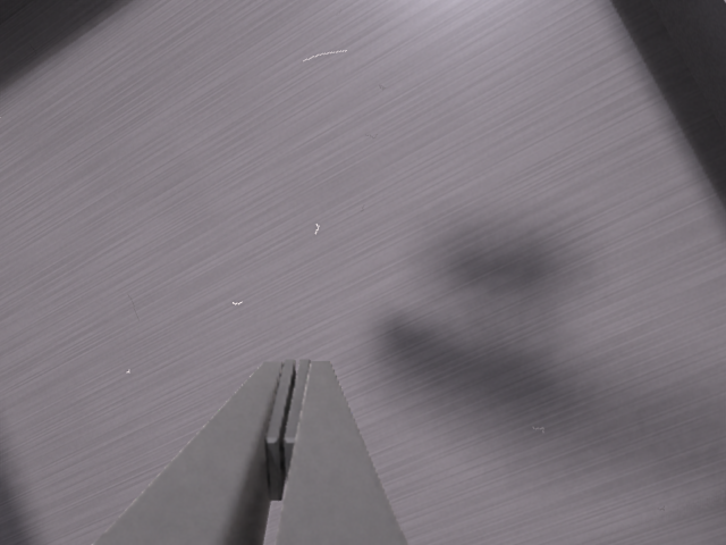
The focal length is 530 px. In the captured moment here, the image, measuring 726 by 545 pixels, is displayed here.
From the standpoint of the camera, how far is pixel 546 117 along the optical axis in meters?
0.126

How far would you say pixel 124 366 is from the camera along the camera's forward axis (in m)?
0.154

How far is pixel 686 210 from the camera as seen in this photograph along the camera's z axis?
119mm

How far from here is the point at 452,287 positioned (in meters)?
0.132

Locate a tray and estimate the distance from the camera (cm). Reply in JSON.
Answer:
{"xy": [377, 244], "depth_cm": 13.6}

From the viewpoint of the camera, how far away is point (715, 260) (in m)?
0.118

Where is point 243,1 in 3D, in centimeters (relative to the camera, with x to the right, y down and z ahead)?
(-3.2, -7.3, 14.4)

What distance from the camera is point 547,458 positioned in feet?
0.415

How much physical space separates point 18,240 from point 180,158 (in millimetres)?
60

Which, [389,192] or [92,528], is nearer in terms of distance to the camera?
[389,192]

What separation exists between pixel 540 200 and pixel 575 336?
33 millimetres

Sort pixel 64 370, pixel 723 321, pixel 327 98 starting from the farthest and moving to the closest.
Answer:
pixel 64 370 > pixel 327 98 > pixel 723 321

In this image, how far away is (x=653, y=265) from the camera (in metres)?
0.121

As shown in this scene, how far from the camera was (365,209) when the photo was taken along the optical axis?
0.448 ft

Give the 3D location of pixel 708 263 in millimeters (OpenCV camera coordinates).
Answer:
(77, -2, 118)

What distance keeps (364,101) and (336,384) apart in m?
0.081

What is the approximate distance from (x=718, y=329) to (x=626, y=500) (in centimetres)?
4.4

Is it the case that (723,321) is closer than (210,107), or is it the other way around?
(723,321)
